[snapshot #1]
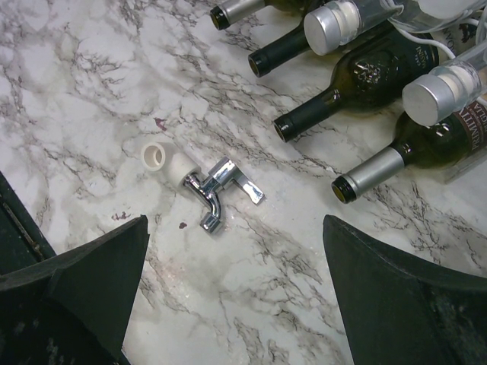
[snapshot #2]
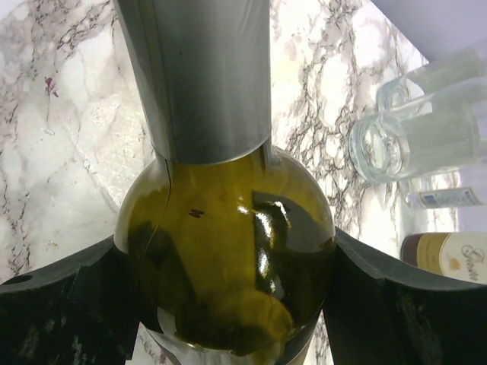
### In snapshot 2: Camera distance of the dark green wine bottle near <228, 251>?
3 inches

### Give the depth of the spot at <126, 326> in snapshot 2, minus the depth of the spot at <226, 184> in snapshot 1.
-10 inches

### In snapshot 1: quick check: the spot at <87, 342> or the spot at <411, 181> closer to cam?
the spot at <87, 342>

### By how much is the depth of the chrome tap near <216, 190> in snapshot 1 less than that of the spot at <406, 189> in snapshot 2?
4 inches

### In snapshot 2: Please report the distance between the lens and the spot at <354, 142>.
15 inches

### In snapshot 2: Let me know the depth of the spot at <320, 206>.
4 inches

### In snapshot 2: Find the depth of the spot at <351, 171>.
15 inches

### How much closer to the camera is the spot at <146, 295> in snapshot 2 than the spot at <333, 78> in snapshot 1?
10 inches

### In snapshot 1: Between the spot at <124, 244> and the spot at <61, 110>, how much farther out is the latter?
13 inches

